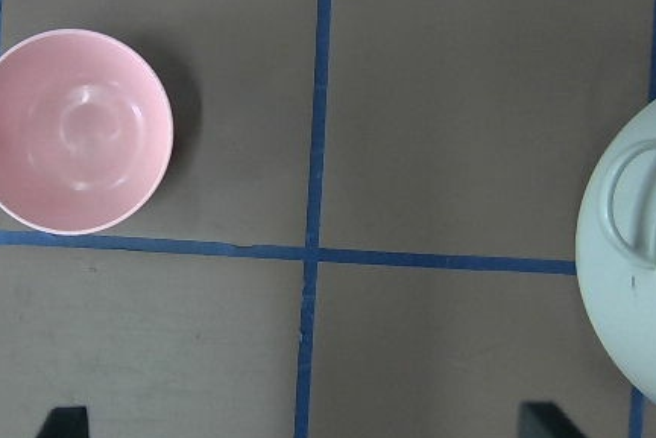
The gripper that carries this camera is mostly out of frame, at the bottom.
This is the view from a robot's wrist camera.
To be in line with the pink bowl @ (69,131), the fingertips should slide 14.0cm to the left.
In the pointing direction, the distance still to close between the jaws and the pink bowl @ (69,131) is 35.7cm.
